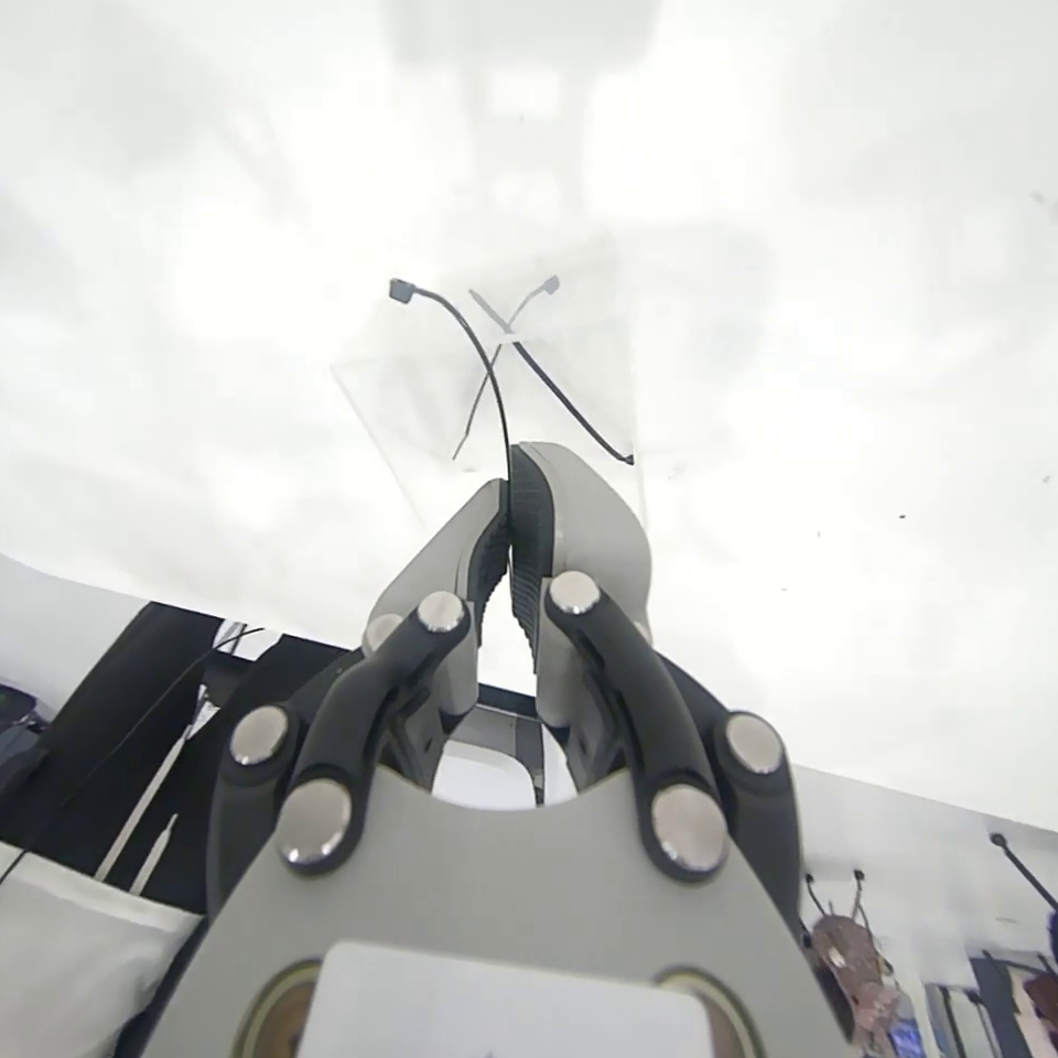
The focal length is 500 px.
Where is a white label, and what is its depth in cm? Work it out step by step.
Position in the image: (398, 1019)
Opposite edges: (309, 1018), (706, 1018)
Apparent size = 706 - 309 = 397 px
Real size ≈ 3.6 cm
Distance = focal length · real size / apparent size = 500 · 3.6 / 397 = 4.5 cm
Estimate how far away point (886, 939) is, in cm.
343.4
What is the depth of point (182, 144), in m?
0.154
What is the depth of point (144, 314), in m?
0.202
